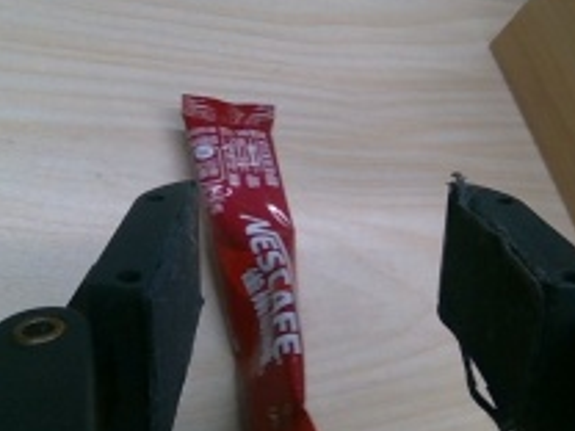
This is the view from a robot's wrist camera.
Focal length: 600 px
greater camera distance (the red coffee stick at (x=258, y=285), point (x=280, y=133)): point (x=280, y=133)
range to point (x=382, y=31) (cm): 23
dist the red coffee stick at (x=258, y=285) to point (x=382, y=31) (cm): 13
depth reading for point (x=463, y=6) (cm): 25
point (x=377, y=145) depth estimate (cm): 19
